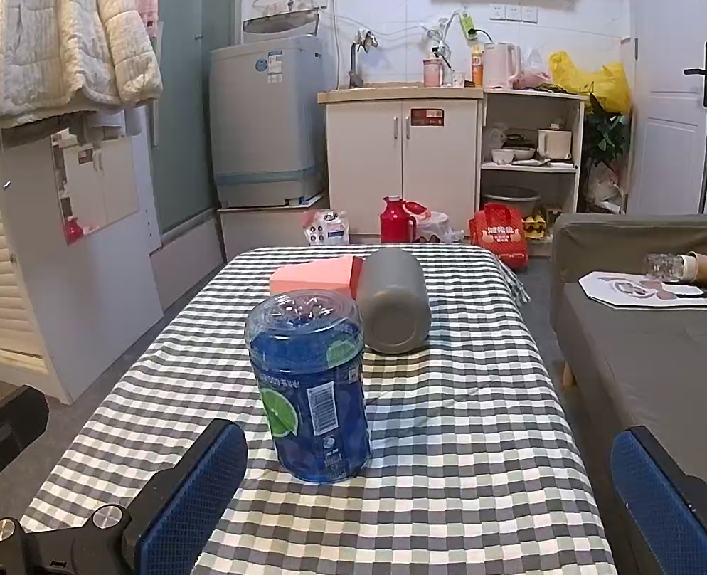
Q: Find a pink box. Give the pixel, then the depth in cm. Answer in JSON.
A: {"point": [315, 276], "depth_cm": 45}
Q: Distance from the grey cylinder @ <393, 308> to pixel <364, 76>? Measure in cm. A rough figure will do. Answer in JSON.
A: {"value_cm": 214}
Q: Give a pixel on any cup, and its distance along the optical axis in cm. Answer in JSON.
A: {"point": [309, 386], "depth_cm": 23}
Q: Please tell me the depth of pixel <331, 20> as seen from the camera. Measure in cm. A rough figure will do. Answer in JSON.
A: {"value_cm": 210}
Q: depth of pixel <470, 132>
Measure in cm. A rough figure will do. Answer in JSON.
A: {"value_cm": 184}
